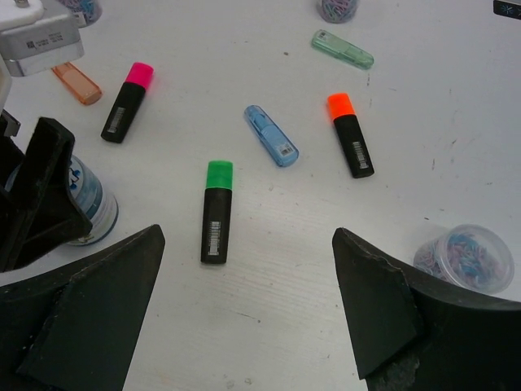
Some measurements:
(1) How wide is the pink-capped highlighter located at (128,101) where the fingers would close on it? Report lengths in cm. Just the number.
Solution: 2.7
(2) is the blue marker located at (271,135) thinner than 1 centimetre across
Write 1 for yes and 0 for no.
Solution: 0
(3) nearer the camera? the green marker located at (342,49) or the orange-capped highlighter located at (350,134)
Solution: orange-capped highlighter
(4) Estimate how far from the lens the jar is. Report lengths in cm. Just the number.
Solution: 26.6
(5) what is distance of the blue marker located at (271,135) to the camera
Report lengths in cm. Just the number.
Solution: 34.8
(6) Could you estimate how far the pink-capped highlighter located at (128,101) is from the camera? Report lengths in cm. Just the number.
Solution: 35.7
